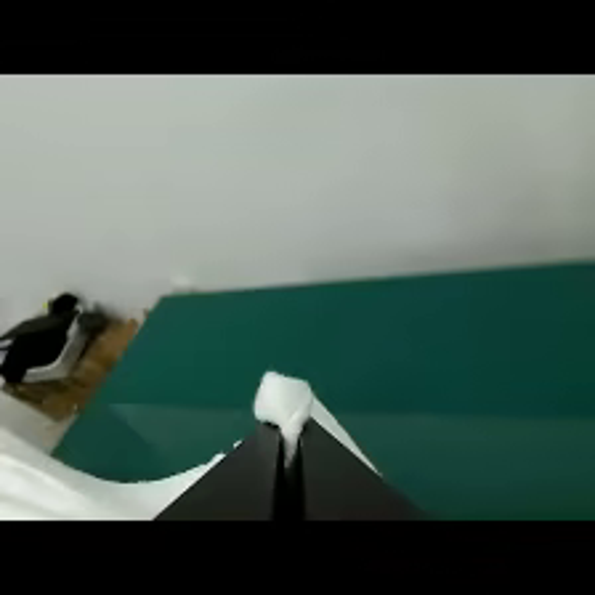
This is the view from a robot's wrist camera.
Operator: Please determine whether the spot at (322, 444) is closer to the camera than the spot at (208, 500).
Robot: No.
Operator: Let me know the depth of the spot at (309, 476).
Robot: Estimated at 12.5 cm.
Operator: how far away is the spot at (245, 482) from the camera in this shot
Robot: The spot at (245, 482) sits about 12.1 cm away.
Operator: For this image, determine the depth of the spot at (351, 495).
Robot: Roughly 11.4 cm from the viewpoint.
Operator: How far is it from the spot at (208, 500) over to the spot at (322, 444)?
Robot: It comes to 3.5 cm.
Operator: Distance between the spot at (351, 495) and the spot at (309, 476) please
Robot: Estimated: 1.4 cm.
